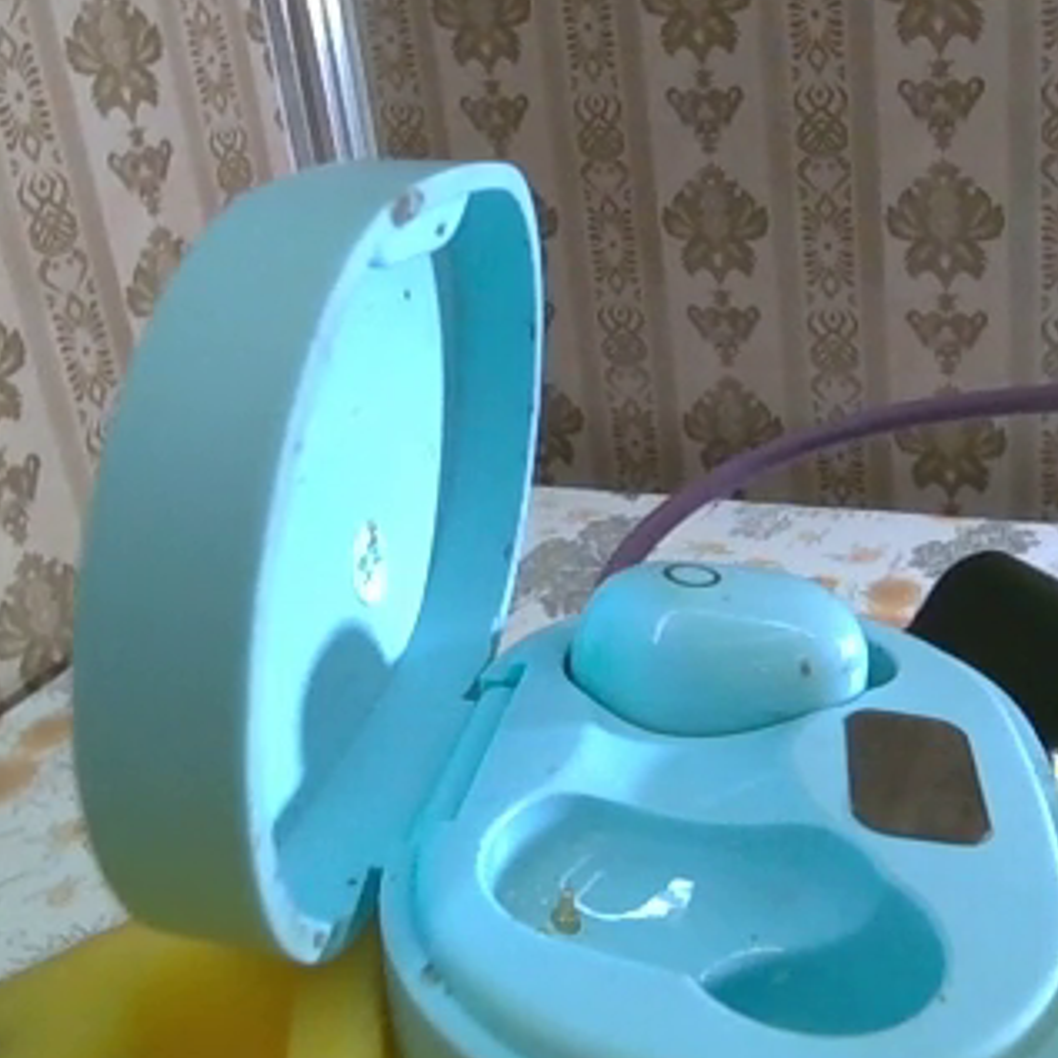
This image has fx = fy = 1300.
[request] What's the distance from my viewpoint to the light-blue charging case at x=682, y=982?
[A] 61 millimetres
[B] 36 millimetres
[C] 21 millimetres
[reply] [A]
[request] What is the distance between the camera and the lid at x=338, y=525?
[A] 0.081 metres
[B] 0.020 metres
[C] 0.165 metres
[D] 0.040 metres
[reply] [A]
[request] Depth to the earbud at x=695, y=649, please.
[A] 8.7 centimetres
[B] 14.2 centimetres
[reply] [A]
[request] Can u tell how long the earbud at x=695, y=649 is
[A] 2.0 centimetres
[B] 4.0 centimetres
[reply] [A]
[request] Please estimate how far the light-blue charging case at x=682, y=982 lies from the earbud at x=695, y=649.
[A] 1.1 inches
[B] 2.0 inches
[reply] [A]
